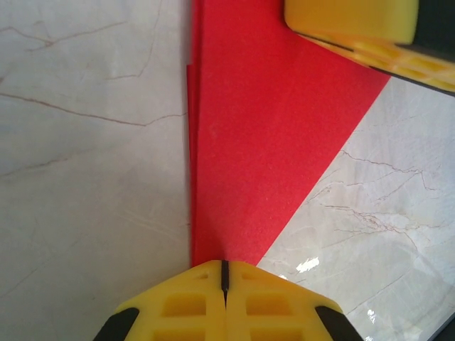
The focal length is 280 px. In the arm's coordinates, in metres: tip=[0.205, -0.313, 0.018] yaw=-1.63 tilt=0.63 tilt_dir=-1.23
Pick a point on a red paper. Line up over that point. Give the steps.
Red paper: at (277, 103)
Where the gripper would land: (220, 272)
Error right in the picture: about 0.021 m
Error up in the picture: about 0.056 m
Picture right, in the arm's axes = (cos(yaw), sin(yaw)) = (cos(-1.63), sin(-1.63)) = (-0.059, -0.998)
Picture up, in the arm's axes = (-sin(yaw), cos(yaw)) = (0.998, -0.059)
Move = error right * picture right + error up * picture up = 0.021 * (-0.059, -0.998) + 0.056 * (0.998, -0.059) = (0.055, -0.024) m
New position = tip + move = (0.205, -0.313) + (0.055, -0.024) = (0.260, -0.337) m
Length of the move = sqrt(0.055^2 + (-0.024)^2) = 0.060 m
Already lined up (within 0.02 m)? 0.060 >= 0.02, so no
